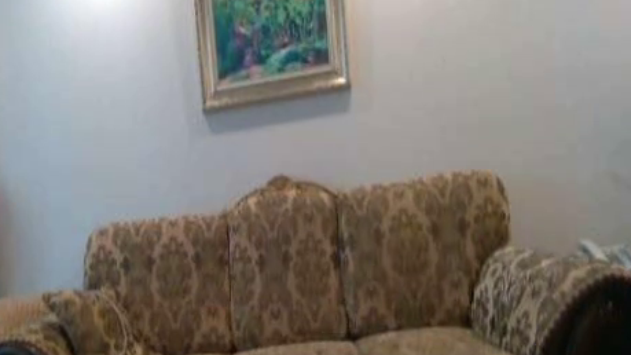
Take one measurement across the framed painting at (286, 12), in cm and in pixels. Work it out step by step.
True span ≈ 76.5 cm
Edge pixels: (197, 21), (342, 8)
Span in the image = √((342 − 197)² + (21 − 8)²) = 146 px
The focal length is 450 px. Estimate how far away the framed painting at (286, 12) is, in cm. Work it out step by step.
Depth = focal length × true span ÷ span in the image = 450 × 76.5 ÷ 146 = 235.8 cm
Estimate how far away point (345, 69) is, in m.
2.300
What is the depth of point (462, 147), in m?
2.244
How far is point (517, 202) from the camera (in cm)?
221.2
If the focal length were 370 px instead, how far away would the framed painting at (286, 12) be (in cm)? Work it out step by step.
Depth = focal length × true span ÷ span in the image = 370 × 76.5 ÷ 146 = 193.9 cm
